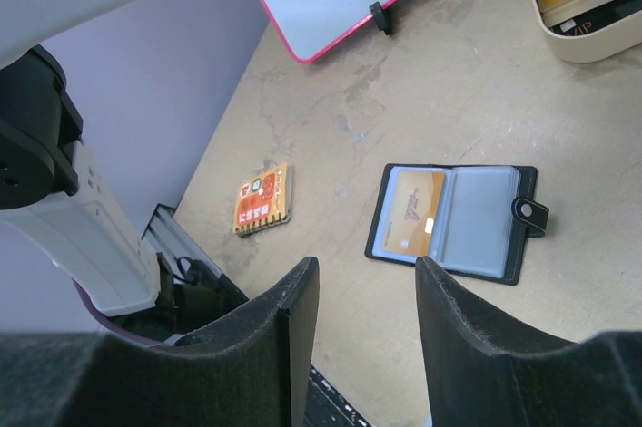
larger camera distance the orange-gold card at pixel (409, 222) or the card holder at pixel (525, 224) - The orange-gold card.
